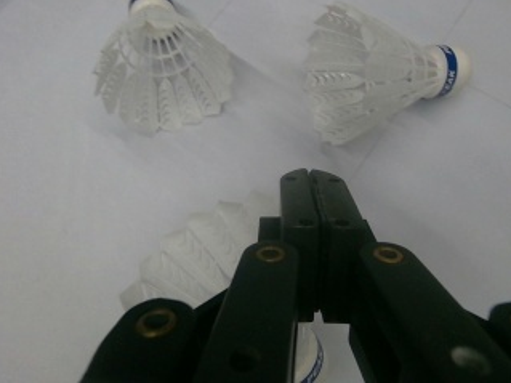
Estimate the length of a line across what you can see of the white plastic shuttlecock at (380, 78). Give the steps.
Actual span ~ 4.6 cm
Edge pixels: (358, 134), (398, 35)
Span in the image = sqrt((398 - 358)**2 + (134 - 35)**2) = 107 px
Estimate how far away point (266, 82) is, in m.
0.194
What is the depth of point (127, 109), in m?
0.178
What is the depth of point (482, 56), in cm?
19.3
